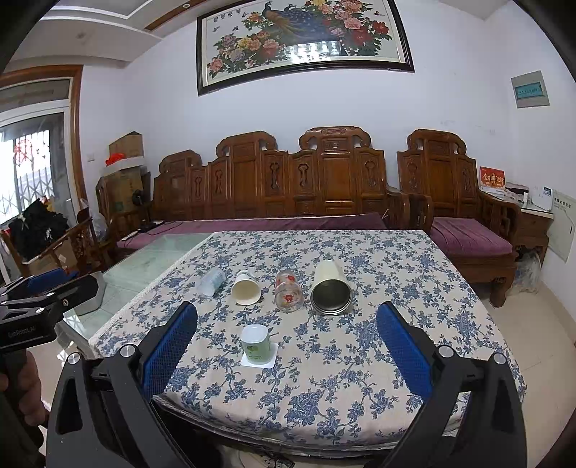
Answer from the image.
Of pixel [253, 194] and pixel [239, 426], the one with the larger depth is pixel [253, 194].
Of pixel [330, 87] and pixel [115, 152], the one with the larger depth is pixel [115, 152].
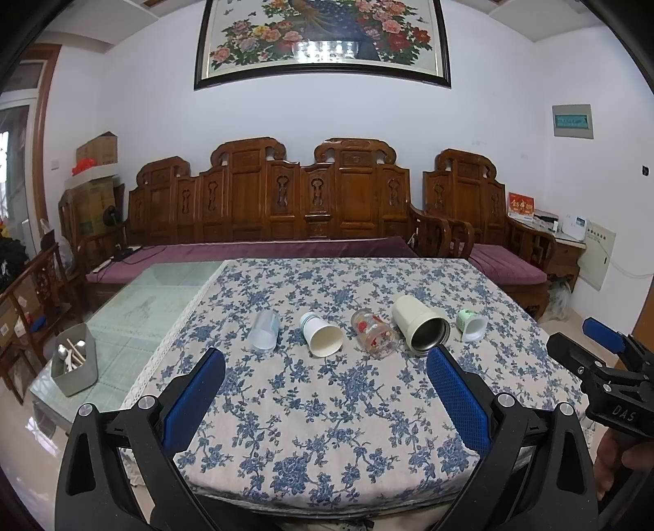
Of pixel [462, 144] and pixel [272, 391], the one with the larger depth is pixel [462, 144].
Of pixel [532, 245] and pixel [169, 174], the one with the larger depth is pixel [169, 174].
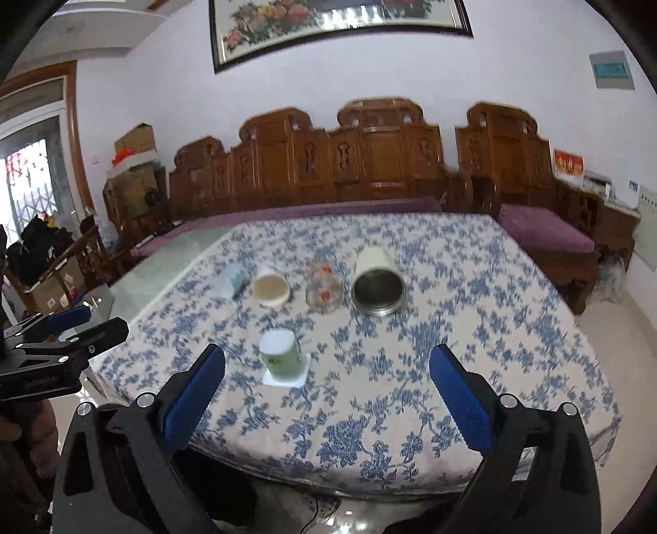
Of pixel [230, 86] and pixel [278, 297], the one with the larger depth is pixel [230, 86].
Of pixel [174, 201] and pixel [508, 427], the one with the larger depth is pixel [174, 201].
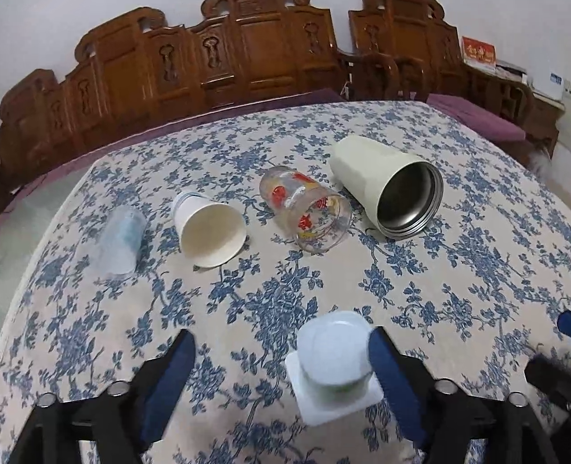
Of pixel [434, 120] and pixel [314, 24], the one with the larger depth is pixel [314, 24].
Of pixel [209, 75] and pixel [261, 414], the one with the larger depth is pixel [209, 75].
